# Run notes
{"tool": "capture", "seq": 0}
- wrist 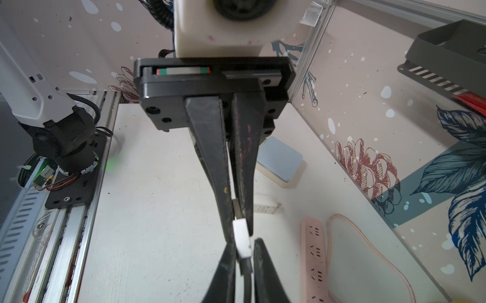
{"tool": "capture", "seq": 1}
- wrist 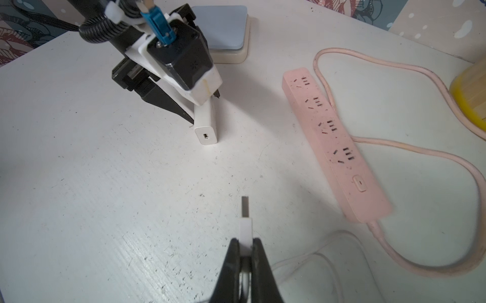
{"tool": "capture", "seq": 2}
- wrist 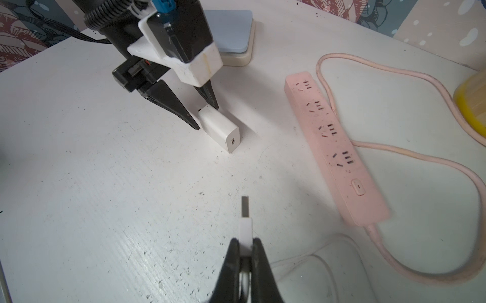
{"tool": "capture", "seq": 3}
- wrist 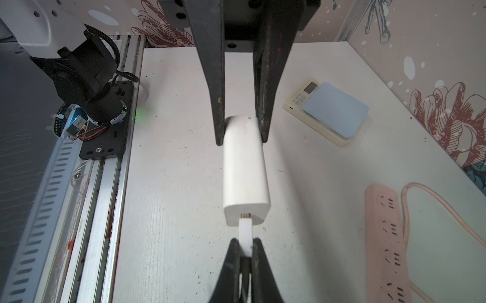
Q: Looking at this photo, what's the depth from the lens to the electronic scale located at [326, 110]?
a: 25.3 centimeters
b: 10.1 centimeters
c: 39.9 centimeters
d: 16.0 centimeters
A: c
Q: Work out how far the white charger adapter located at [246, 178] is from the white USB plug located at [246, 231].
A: 2.7 centimeters
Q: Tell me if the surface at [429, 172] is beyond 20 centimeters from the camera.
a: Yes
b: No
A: a
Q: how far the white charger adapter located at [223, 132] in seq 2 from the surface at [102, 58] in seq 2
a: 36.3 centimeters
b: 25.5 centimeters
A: a
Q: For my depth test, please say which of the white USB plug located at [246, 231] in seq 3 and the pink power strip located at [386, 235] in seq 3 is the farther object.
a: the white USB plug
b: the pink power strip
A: b
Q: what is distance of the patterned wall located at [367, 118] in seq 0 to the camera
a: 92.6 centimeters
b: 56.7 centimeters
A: b
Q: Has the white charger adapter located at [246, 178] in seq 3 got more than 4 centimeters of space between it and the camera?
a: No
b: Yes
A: b
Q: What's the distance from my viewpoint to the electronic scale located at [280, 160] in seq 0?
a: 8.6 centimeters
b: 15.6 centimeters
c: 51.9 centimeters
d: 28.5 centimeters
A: c
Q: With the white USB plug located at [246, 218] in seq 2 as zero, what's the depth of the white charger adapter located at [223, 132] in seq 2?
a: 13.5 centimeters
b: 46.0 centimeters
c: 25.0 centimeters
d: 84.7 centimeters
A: a
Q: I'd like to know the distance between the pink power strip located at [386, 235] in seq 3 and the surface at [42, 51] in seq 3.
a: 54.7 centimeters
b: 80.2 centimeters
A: a
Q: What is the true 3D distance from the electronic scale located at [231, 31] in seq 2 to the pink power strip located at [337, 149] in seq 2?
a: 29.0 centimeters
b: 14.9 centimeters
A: a
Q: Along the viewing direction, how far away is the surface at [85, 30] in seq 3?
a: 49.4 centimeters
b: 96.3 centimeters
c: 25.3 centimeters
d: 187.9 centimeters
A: c
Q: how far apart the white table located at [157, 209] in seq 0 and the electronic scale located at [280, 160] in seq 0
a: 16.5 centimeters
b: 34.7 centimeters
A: b
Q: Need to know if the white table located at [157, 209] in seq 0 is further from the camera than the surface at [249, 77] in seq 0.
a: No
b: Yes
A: b
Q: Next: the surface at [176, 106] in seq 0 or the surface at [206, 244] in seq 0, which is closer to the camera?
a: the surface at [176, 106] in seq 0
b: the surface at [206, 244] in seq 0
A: a
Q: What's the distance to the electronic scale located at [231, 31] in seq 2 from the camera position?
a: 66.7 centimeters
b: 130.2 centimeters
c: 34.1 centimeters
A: c
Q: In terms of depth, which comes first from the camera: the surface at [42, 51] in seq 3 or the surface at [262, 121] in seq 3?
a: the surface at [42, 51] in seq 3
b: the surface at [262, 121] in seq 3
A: b
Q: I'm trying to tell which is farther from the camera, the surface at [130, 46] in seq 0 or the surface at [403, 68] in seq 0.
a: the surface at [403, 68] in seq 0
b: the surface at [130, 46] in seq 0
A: b
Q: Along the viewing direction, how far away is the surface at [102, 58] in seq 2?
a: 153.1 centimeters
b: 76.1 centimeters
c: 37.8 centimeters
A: c
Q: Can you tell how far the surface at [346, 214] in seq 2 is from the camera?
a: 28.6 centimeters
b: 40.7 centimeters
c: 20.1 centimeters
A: c
